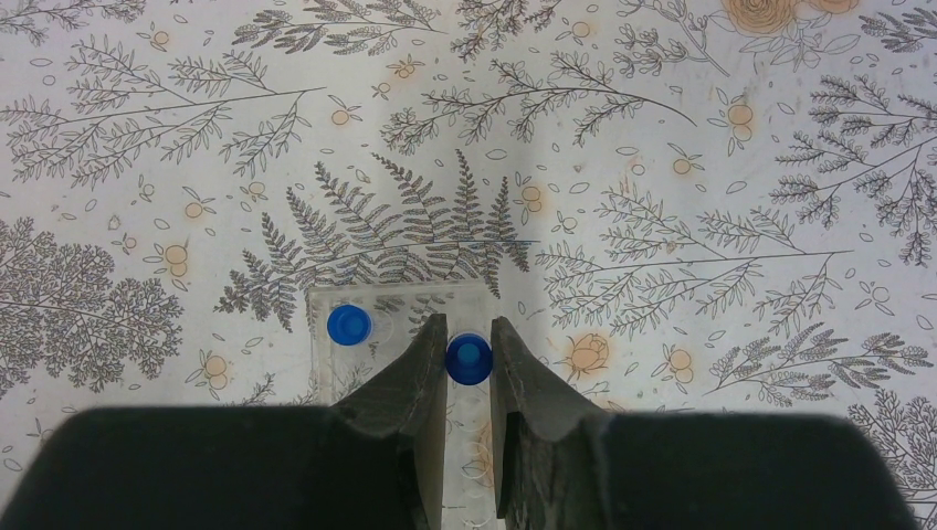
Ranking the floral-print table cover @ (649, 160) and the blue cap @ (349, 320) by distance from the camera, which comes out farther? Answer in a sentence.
Of the floral-print table cover @ (649, 160) and the blue cap @ (349, 320), the one with the larger depth is the floral-print table cover.

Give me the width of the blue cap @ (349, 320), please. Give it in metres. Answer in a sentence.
The blue cap @ (349, 320) is roughly 0.013 metres across.

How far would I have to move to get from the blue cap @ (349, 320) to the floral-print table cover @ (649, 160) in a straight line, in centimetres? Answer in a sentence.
The floral-print table cover @ (649, 160) lies at a distance from the blue cap @ (349, 320) of about 17.5 centimetres.

